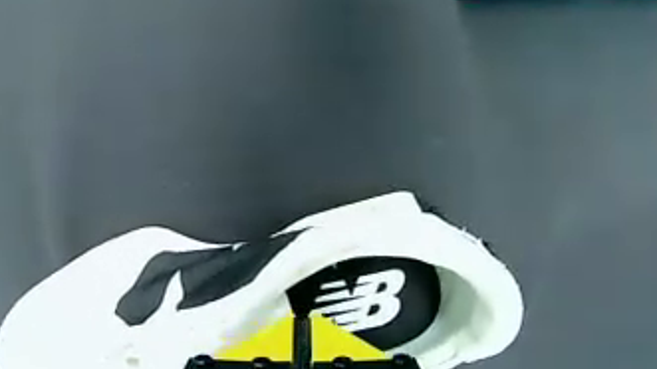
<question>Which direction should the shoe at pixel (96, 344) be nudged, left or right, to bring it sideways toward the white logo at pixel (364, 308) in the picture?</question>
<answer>right</answer>
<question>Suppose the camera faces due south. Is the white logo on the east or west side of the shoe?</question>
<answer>west</answer>
